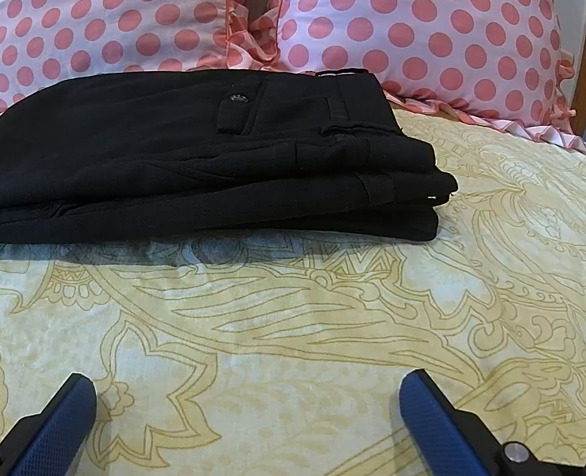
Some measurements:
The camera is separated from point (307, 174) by 0.149 m.
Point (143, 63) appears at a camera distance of 0.362 m.
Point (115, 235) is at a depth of 0.145 m.
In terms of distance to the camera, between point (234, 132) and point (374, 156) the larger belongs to point (234, 132).
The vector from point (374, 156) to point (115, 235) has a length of 0.116 m.
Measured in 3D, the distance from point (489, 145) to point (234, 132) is 0.252 m.
